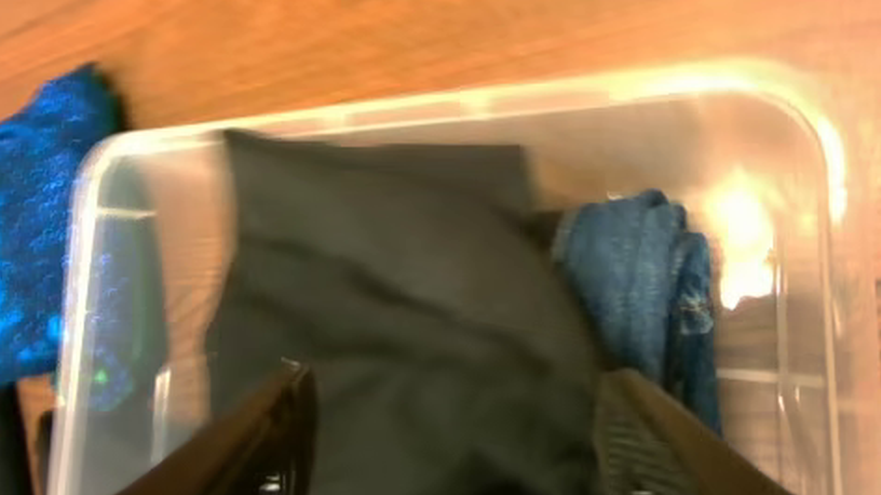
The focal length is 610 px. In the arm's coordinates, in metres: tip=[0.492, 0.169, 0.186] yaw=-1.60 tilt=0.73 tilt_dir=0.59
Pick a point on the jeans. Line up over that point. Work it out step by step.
Jeans: at (632, 257)
Where the gripper would land: (623, 331)
Gap right in the picture ~ 0.003 m
Gap up in the picture ~ 0.024 m
Picture right, in the arm's axes = (cos(yaw), sin(yaw)) = (cos(-1.60), sin(-1.60)) = (-0.029, -1.000)
Picture up, in the arm's axes = (-sin(yaw), cos(yaw)) = (1.000, -0.029)
Move = gap right * picture right + gap up * picture up = 0.003 * (-0.029, -1.000) + 0.024 * (1.000, -0.029) = (0.024, -0.004) m
Goal = tip + move = (0.492, 0.169) + (0.024, -0.004) = (0.516, 0.165) m
Distance to move = sqrt(0.024**2 + (-0.004)**2) = 0.024 m
Lined up before the move (within 0.02 m)? 0.024 >= 0.02, so no
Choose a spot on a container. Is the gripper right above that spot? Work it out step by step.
Container: at (718, 133)
Where the gripper would land: (623, 331)
Gap right in the picture ~ 0.035 m
Gap up in the picture ~ 0.054 m
Picture right, in the arm's axes = (cos(yaw), sin(yaw)) = (cos(-1.60), sin(-1.60)) = (-0.029, -1.000)
Picture up, in the arm's axes = (-sin(yaw), cos(yaw)) = (1.000, -0.029)
Move = gap right * picture right + gap up * picture up = 0.035 * (-0.029, -1.000) + 0.054 * (1.000, -0.029) = (0.053, -0.037) m
Goal = tip + move = (0.492, 0.169) + (0.053, -0.037) = (0.545, 0.132) m
Distance to move = sqrt(0.053**2 + (-0.037)**2) = 0.065 m
Lined up (within 0.02 m)? 0.065 >= 0.02, so no
